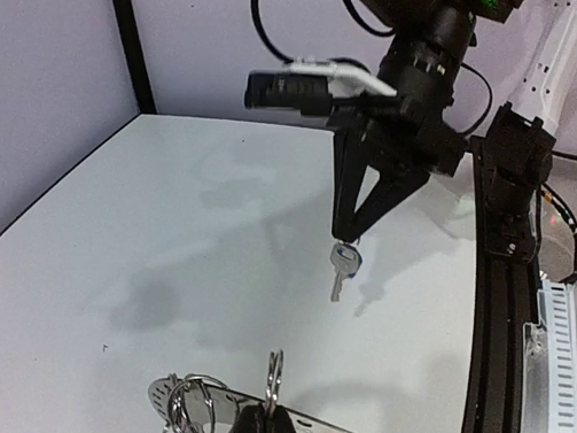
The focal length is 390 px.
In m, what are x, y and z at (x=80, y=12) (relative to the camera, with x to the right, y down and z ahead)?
(-0.398, -0.402, 0.622)

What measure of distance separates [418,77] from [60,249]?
0.510 meters

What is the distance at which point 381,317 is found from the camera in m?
0.398

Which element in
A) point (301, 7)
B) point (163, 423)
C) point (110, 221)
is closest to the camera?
point (163, 423)

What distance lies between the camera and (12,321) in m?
0.401

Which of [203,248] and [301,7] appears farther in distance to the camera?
[301,7]

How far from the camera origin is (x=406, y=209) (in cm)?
52.8

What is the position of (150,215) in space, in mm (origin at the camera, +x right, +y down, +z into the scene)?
(-200, -1, 550)

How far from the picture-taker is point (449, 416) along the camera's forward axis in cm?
30.7

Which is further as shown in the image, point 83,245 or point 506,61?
point 506,61

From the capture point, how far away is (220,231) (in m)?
0.517

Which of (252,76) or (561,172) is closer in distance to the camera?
(252,76)

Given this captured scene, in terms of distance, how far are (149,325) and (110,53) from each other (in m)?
0.618

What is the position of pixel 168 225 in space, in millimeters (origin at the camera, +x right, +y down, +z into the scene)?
(-167, 13, 530)

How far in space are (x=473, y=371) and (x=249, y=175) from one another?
42.5cm

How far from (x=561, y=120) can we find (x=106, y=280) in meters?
0.775

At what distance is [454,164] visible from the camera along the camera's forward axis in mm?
250

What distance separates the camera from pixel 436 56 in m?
0.251

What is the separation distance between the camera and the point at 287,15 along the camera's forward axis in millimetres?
649

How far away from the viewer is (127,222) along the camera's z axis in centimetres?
54.1

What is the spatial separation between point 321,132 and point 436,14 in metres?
0.456

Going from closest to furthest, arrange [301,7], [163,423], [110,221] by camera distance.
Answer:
1. [163,423]
2. [110,221]
3. [301,7]

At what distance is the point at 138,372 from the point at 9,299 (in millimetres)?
238
